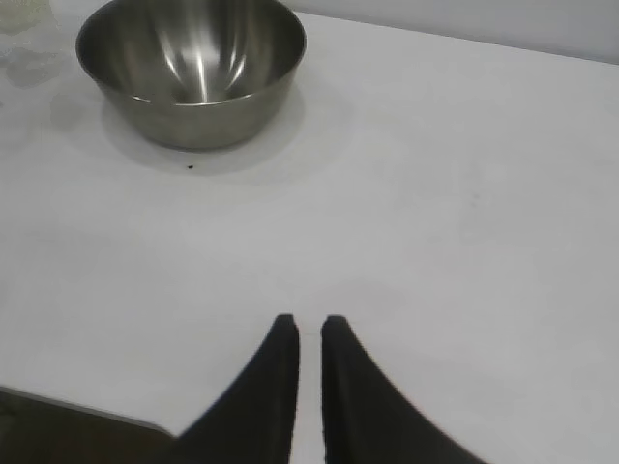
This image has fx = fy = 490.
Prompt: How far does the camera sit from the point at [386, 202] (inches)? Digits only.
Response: 18.1

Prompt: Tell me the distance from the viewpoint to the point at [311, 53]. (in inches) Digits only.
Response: 24.4

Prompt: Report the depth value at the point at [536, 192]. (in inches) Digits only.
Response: 18.8

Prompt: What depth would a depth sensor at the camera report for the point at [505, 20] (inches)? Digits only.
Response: 26.5

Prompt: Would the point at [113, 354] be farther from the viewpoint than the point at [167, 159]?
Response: No.

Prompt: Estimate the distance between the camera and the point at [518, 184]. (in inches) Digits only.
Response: 19.1

